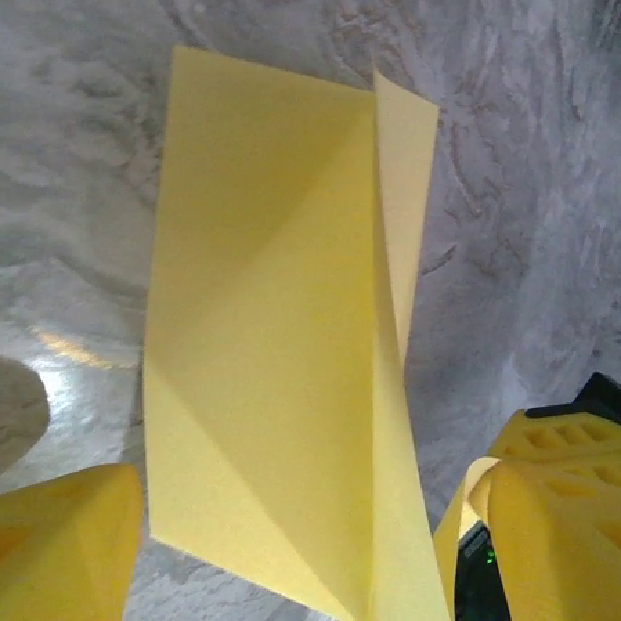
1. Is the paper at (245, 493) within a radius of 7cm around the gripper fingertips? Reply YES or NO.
YES
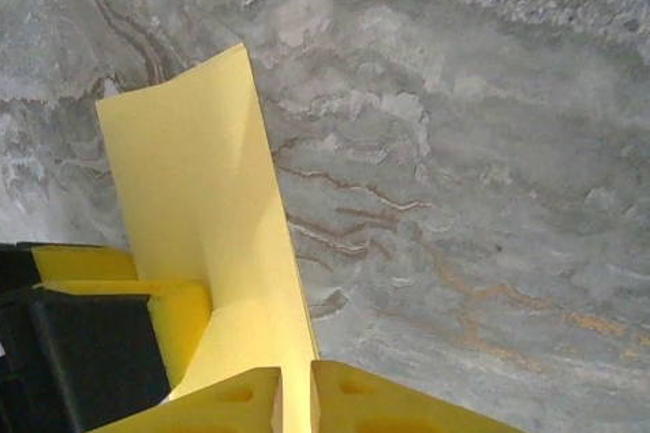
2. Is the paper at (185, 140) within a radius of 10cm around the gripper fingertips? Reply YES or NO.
NO
